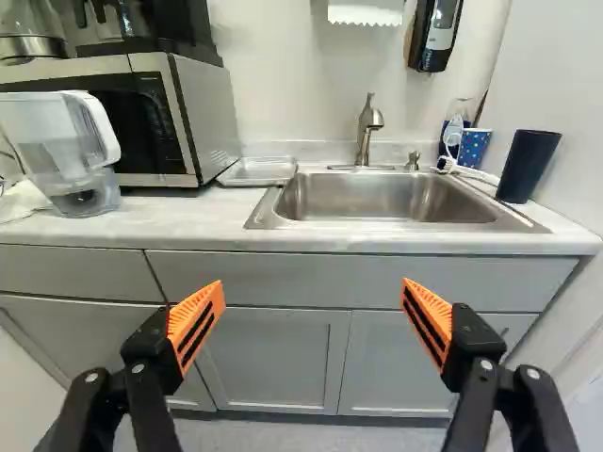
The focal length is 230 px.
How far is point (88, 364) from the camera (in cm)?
70.9
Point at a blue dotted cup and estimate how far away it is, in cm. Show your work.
Location: (476, 138)
Edge pixels: (471, 166), (478, 128)
Size in the image = √((478 - 471)² + (166 - 128)²) = 39 px
Physical size ≈ 12.2 cm
Depth = focal length · physical size / size in the image = 230 · 12.2 / 39 = 71.9 cm
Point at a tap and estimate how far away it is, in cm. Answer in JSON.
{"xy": [371, 121], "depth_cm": 61.2}
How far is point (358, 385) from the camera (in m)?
0.709
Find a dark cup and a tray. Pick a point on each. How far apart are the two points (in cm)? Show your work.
Dark cup: at (532, 148), depth ≈ 50.0 cm
Tray: at (273, 167), depth ≈ 89.4 cm
Difference in the image plane ≈ 65.6 cm
Depth difference = 89.4 - 50.0 = 39.4 cm
Straight-line distance = √(difference in the image plane² + depth difference²) = √(65.6² + 39.4²) = 76.5 cm
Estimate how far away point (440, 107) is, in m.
0.858
